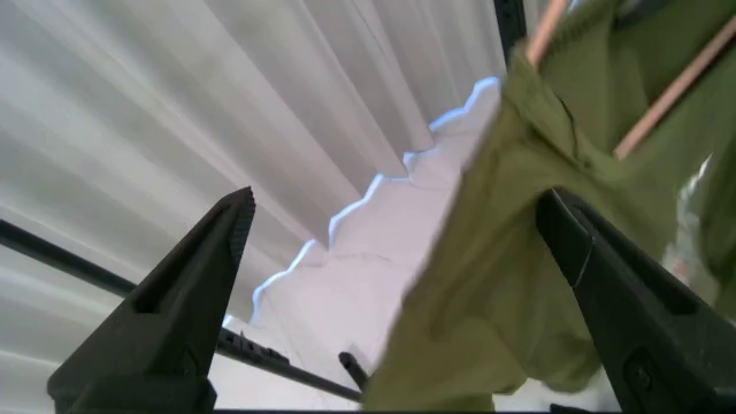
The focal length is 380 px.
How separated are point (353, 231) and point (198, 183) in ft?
1.966

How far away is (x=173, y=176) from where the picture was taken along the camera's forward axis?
3.503ft

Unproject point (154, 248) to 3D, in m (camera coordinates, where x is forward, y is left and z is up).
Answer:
(1.128, 0.635, -0.117)

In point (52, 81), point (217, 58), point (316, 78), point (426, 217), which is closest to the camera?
point (52, 81)

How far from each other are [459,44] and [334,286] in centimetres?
102.1

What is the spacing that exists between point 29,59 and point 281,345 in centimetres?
105.2

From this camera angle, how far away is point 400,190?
4.872 ft

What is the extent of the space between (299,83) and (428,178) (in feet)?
2.003

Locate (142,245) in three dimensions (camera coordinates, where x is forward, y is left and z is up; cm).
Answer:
(109.6, 65.5, -10.4)

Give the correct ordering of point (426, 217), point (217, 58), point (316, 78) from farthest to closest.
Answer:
point (426, 217)
point (316, 78)
point (217, 58)

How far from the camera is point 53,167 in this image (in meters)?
0.898

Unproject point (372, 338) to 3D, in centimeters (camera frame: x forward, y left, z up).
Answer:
(119.1, -2.3, -40.9)

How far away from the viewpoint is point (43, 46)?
2.590 feet

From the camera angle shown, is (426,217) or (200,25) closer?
(200,25)

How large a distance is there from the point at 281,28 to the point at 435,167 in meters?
0.759

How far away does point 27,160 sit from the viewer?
86.2 cm

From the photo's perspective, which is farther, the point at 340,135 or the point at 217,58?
the point at 340,135

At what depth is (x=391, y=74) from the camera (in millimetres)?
1254

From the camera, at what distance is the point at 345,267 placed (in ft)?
4.580

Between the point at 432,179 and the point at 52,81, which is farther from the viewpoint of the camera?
the point at 432,179

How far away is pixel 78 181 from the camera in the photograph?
94.2cm

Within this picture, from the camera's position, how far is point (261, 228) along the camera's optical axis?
1349mm

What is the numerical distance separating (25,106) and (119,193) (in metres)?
0.279
